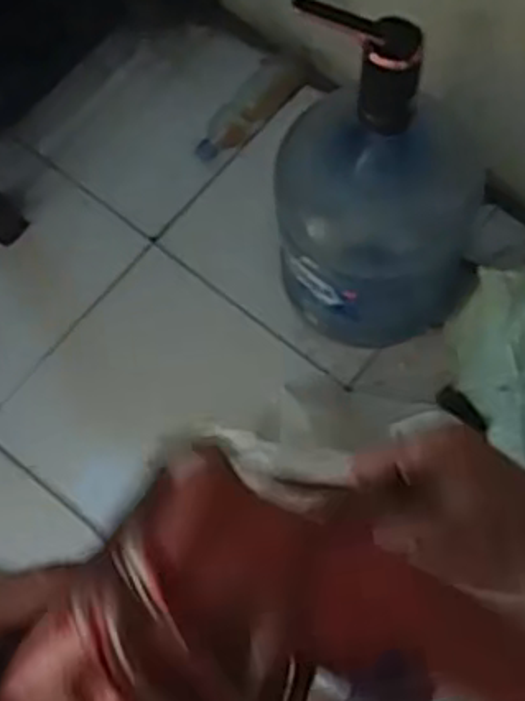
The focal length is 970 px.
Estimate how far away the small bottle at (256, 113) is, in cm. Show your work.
Opposite edges: (197, 158), (297, 59)
Actual span ≈ 23.4 cm
Apparent span = sqrt((297 - 197)^2 + (158 - 59)^2) = 141 px
Depth = focal length * actual span / apparent span = 970 * 23.4 / 141 = 161.0 cm
